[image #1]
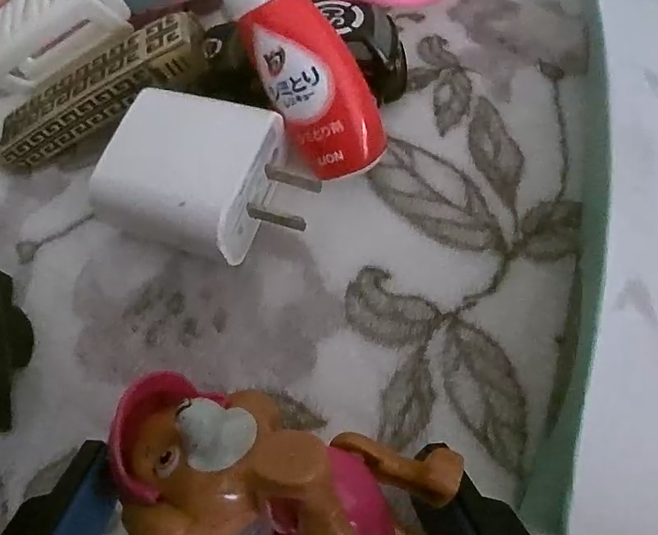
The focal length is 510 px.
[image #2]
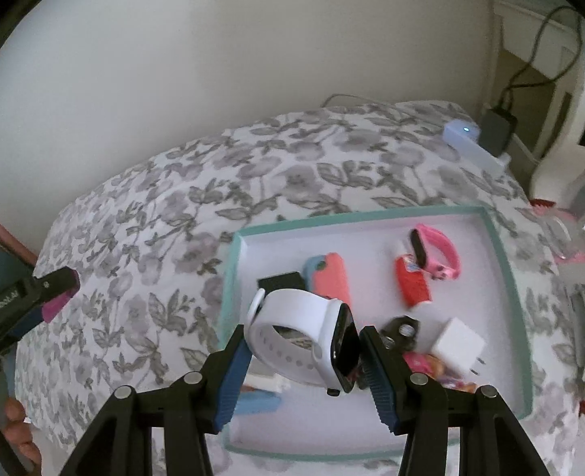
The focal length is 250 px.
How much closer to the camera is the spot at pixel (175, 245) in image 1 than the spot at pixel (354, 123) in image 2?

10.0 inches.

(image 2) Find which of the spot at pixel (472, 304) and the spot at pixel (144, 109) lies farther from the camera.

The spot at pixel (144, 109).

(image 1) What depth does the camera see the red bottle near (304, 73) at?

4.8 inches.

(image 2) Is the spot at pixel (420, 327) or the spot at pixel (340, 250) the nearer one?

The spot at pixel (420, 327).

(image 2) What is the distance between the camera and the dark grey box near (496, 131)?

9.0 inches.

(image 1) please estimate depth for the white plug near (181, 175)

4.8 inches.

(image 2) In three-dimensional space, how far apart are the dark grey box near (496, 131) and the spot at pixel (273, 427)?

17.2 inches.

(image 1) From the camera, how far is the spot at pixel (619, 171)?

5.6 inches.

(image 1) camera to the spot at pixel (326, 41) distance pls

4.8 inches.

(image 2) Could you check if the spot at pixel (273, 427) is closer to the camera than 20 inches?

Yes.

